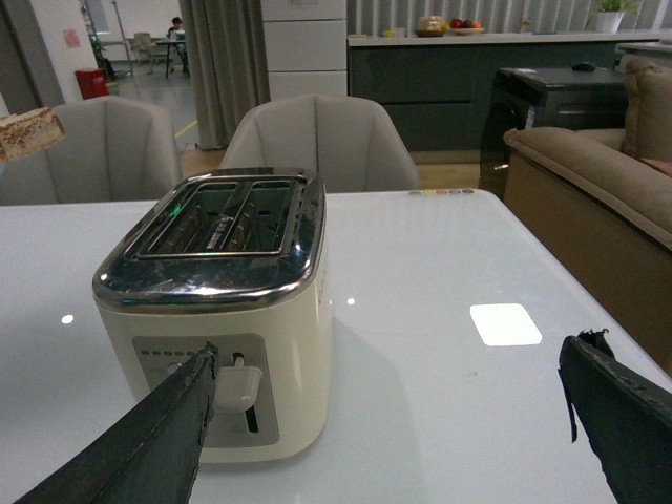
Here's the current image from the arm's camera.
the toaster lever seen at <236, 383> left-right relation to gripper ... left
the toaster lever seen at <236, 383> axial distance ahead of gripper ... 4.0 inches
